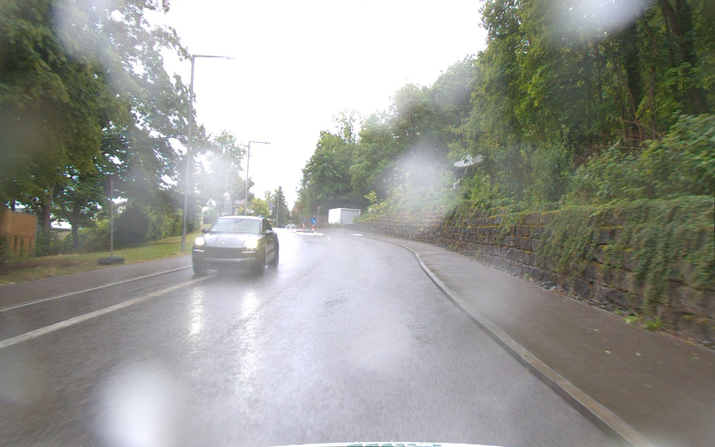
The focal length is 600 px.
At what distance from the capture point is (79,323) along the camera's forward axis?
8918 millimetres

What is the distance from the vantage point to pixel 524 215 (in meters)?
18.1

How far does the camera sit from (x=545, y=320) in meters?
9.52

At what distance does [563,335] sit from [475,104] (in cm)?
2752

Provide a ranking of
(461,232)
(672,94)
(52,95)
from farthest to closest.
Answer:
(461,232)
(672,94)
(52,95)

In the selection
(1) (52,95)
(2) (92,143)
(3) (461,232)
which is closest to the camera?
(1) (52,95)

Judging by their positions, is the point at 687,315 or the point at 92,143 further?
the point at 92,143

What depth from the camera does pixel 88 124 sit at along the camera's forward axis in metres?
14.0

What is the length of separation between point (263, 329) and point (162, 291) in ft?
17.9

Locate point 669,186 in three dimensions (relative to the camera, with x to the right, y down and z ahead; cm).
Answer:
(531, -56, 1042)

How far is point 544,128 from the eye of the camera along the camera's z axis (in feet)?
97.6

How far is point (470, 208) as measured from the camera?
33.0 metres

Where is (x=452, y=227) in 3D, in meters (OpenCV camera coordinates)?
(5.38, 0.42, 36.35)

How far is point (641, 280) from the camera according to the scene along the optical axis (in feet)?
31.8

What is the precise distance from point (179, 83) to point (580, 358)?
29073 mm

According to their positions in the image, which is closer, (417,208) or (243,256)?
(243,256)

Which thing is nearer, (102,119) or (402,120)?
(102,119)

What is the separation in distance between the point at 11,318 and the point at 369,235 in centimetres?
5598

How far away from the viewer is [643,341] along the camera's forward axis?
310 inches

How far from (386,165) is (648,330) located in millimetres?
67597

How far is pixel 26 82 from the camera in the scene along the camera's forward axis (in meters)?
11.3

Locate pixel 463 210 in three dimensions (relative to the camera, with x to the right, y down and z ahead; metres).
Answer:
(5.86, -0.52, 35.27)

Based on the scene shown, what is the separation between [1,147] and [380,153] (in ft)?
212
